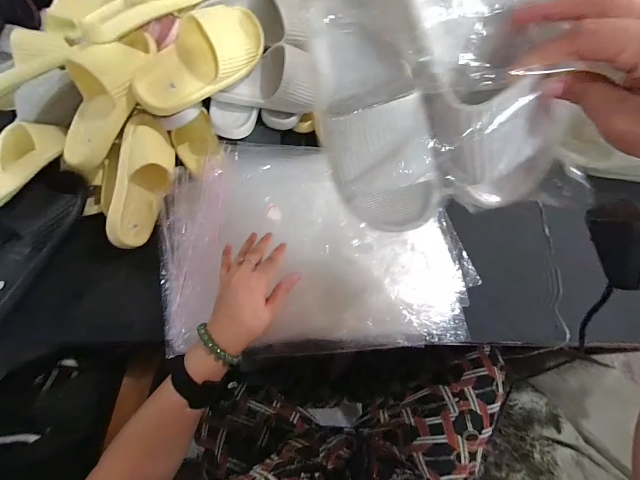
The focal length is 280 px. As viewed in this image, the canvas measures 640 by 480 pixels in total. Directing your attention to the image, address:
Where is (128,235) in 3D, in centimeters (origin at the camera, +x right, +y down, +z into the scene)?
(-33.3, -0.7, 49.0)

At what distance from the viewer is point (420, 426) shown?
51.6cm

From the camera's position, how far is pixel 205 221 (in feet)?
1.578

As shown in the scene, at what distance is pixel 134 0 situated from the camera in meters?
0.495

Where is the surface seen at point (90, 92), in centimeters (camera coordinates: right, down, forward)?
(-38.5, -24.7, 47.1)

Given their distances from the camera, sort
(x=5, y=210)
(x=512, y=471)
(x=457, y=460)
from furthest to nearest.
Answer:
(x=512, y=471), (x=457, y=460), (x=5, y=210)

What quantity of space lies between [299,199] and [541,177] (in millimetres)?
342

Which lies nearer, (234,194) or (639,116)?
(639,116)

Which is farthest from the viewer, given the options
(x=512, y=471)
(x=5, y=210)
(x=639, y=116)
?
(x=512, y=471)

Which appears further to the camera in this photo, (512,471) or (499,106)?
(512,471)

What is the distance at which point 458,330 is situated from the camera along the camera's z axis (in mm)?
424

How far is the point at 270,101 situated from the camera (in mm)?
556

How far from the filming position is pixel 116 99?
45.6 cm

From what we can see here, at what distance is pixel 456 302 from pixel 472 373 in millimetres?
216

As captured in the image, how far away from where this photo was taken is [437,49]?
22.9 cm

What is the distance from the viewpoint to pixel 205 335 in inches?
12.95

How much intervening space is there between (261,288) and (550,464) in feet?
2.593

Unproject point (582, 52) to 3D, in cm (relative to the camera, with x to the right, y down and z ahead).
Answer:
(16.5, -11.8, 17.7)

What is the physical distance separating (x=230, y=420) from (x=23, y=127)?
2.023ft

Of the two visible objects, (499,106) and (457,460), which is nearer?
(499,106)

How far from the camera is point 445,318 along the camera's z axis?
1.419 feet

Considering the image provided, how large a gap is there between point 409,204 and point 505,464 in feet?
2.724

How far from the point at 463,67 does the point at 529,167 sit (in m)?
0.134
